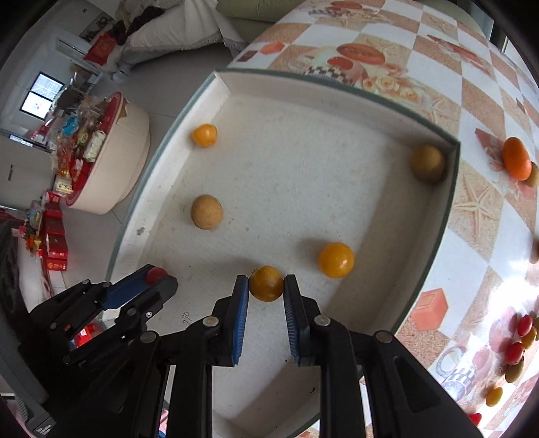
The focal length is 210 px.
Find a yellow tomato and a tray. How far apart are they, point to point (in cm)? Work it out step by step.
Yellow tomato: at (336, 260), depth ≈ 10.9 cm
Tray: at (306, 166), depth ≈ 14.0 cm
Gap in the image plane ≈ 6.3 cm
Depth gap = 14.0 - 10.9 = 3.1 cm
Straight-line distance = sqrt(gap in the image plane^2 + depth gap^2) = sqrt(6.3^2 + 3.1^2) = 7.0 cm
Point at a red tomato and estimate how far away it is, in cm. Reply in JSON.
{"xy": [156, 273], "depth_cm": 15.1}
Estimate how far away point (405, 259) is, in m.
0.11
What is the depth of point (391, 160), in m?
0.12
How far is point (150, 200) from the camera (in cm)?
16.9
